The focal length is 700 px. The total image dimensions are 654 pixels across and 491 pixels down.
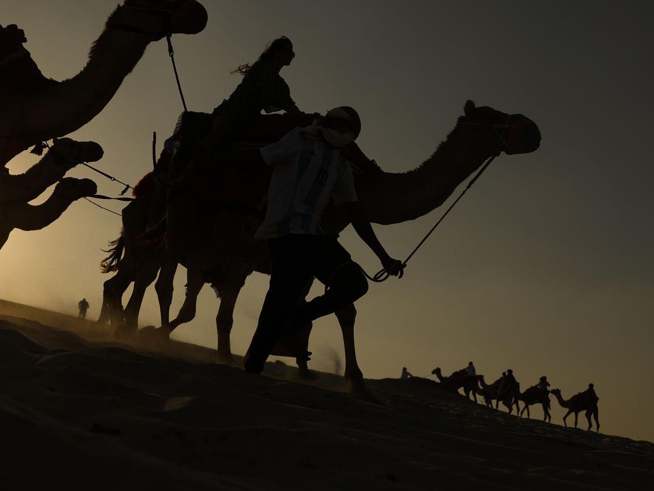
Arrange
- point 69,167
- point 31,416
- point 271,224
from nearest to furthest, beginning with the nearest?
point 31,416 < point 271,224 < point 69,167

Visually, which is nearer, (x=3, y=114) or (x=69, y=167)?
(x=3, y=114)

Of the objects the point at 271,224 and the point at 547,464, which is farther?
the point at 271,224

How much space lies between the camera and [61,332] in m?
6.00

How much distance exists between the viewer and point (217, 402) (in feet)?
8.24

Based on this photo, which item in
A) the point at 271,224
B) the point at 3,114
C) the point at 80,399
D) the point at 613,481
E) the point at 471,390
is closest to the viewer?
the point at 80,399

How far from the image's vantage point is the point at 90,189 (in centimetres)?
1035

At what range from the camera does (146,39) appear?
5574mm

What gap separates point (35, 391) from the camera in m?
2.15

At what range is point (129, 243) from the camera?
33.6 ft

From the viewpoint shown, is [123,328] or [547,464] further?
[123,328]

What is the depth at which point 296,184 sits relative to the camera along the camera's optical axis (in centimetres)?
459

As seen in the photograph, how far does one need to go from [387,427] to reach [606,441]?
3291 millimetres

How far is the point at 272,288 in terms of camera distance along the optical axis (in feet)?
14.9

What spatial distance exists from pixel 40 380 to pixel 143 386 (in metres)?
0.54

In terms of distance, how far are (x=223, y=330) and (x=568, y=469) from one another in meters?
5.46

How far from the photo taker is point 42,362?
2823mm

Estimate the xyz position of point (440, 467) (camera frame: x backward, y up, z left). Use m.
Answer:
(-2.14, -0.66, -0.34)

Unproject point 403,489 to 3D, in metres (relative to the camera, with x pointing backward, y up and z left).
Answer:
(-1.83, -0.63, -0.19)

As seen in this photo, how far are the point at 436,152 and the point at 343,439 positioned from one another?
17.5 ft

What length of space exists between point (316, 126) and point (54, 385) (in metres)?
2.88

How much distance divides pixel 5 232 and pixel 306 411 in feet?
26.4

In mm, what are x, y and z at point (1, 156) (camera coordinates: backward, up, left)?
(-6755, 892, 3261)
